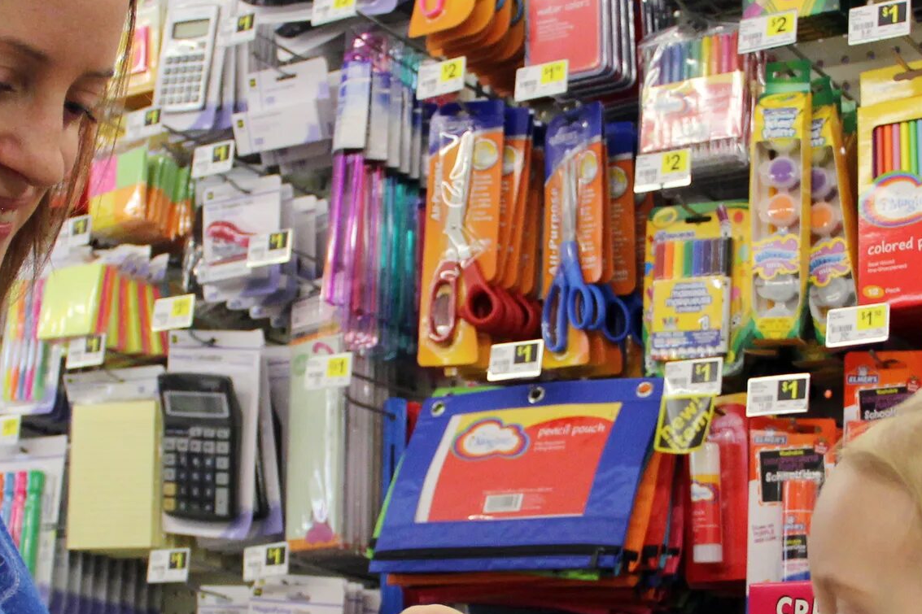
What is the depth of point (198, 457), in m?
3.023
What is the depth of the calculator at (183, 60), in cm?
325.6
